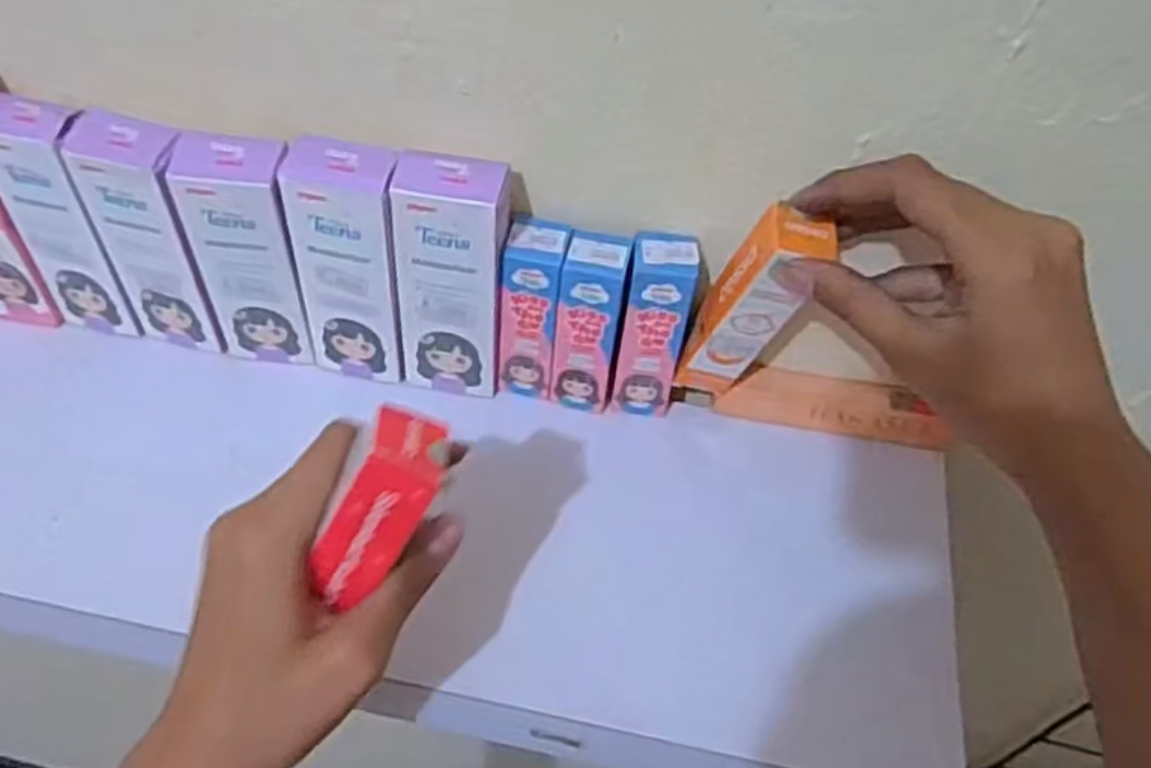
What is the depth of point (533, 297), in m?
0.38
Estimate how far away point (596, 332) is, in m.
0.37
